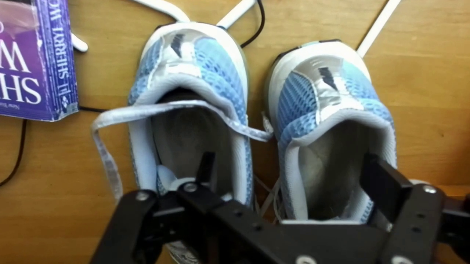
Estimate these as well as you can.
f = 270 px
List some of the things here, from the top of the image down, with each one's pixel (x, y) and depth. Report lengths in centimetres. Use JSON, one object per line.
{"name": "white metal rod", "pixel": [367, 41], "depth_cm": 22.4}
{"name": "white metal rod", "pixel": [79, 45], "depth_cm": 21.1}
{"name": "purple paperback book", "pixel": [38, 81], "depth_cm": 19.2}
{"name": "light blue sneaker", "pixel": [188, 97], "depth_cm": 13.5}
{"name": "light blue sneaker", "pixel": [325, 111], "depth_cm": 14.6}

